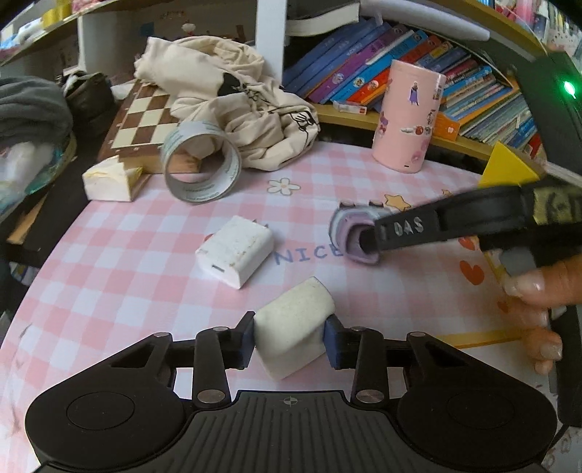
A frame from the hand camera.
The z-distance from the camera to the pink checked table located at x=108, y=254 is 23 cm.
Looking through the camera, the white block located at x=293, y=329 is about 13 cm away.
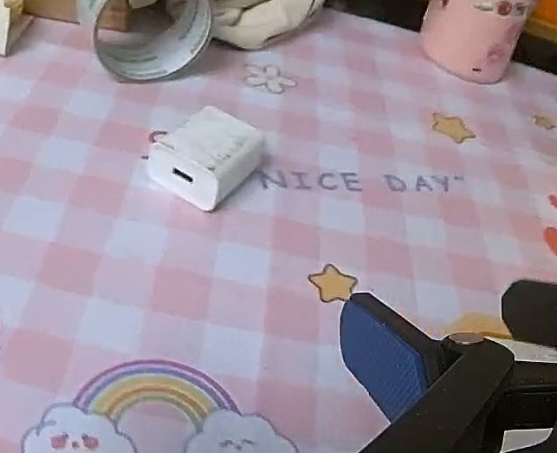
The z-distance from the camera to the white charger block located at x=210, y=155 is 33 cm.
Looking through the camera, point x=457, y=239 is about 38 cm away.
